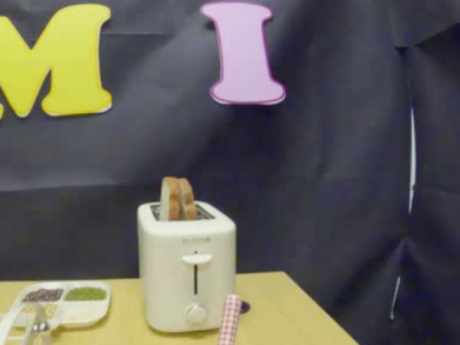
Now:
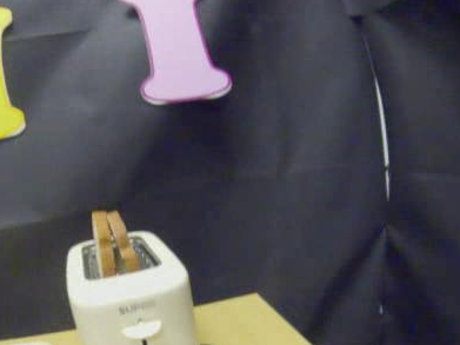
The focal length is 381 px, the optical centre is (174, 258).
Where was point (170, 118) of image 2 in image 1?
[232, 116]
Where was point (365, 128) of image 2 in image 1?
[396, 146]
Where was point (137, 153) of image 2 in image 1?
[201, 141]
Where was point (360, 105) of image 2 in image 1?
[394, 126]
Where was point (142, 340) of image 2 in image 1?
[195, 268]
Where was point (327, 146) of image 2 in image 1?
[361, 157]
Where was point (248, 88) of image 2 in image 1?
[299, 100]
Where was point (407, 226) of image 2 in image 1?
[423, 239]
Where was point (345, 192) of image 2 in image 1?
[372, 199]
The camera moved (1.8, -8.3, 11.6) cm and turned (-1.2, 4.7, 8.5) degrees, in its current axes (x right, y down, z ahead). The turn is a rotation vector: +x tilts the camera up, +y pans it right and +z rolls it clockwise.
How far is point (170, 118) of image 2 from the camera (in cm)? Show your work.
In image 1: (232, 116)
Lens distortion: too large to triangulate
Estimated depth ≈ 61.9 cm
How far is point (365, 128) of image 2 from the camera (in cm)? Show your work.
In image 1: (396, 146)
Lens distortion: too large to triangulate
Estimated depth ≈ 68.0 cm
